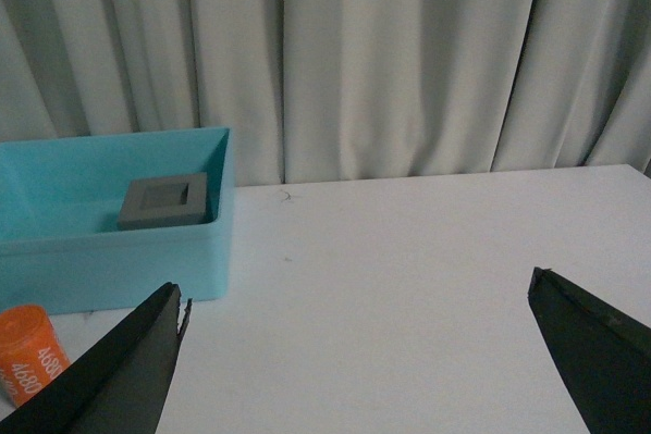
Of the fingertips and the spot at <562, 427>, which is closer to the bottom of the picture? The spot at <562, 427> is nearer the bottom of the picture than the fingertips.
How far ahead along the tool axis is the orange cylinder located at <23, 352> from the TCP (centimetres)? 13.8 centimetres forward.
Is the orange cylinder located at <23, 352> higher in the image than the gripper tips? No.
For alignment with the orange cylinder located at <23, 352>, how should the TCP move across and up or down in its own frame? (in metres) Move 0.216 metres to the left and 0.196 metres down.
